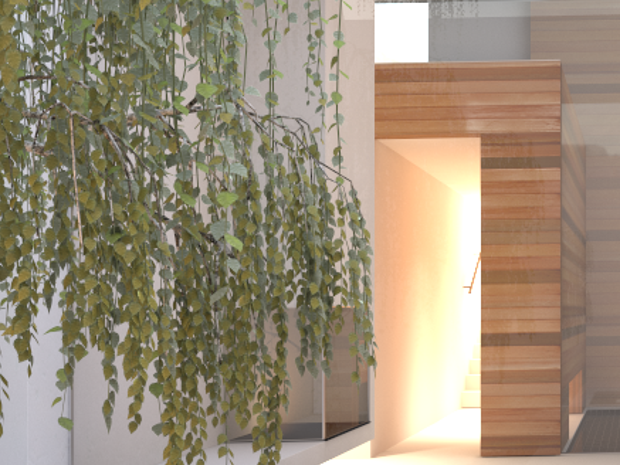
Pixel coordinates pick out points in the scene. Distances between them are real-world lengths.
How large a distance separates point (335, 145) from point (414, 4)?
0.57 metres

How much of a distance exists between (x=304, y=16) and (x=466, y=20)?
57cm

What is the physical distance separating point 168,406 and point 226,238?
531mm

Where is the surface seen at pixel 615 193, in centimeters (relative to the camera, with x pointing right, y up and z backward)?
(105, 15, -411)

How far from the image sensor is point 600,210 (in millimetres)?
4121

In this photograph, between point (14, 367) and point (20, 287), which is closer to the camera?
point (20, 287)

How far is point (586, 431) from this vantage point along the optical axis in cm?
408

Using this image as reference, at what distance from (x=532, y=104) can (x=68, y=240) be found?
2.52 meters

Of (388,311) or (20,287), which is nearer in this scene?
(20,287)

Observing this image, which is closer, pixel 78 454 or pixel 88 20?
pixel 88 20

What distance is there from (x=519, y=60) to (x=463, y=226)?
618 millimetres

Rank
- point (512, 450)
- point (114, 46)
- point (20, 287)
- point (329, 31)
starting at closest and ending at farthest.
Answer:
point (20, 287)
point (114, 46)
point (512, 450)
point (329, 31)

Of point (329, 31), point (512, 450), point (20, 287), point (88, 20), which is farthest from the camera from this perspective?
point (329, 31)

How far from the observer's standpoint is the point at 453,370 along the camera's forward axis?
4223 millimetres

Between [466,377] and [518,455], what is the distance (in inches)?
13.2

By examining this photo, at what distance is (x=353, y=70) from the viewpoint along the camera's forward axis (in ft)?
14.4

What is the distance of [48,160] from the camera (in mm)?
1997

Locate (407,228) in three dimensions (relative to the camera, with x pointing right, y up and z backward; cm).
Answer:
(34, 1, -430)

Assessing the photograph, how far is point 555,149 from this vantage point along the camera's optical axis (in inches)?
164

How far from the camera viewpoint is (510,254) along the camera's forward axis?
4197 mm

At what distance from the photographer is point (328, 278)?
2.37 metres

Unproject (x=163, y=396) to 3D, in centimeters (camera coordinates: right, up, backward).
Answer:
(-24, -29, -222)

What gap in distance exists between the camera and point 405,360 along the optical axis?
427 centimetres
